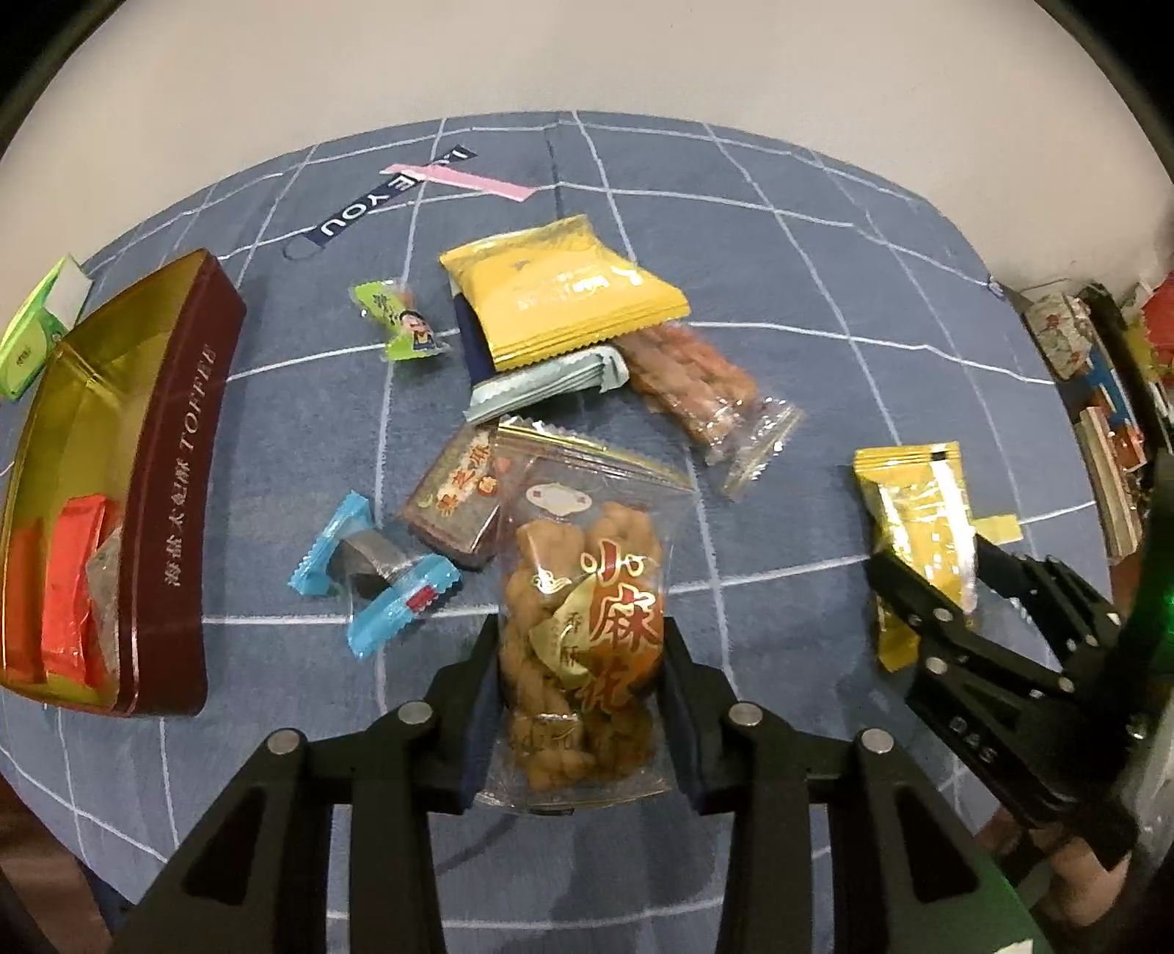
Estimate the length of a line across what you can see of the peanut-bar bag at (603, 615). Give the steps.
True span ≈ 3.7 cm
Opposite edges: (501, 612), (662, 618)
Span in pixels = √((662 − 501)² + (618 − 612)²) = 161 px
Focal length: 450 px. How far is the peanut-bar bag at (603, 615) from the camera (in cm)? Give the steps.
Depth = focal length × true span / span in pixels = 450 × 3.7 / 161 = 10.3 cm
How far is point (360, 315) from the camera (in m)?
0.195
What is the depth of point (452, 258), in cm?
18.4
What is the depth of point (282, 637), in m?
0.142
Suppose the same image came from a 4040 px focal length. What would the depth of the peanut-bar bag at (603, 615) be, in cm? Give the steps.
Depth = focal length × true span / span in pixels = 4040 × 3.7 / 161 = 92.8 cm
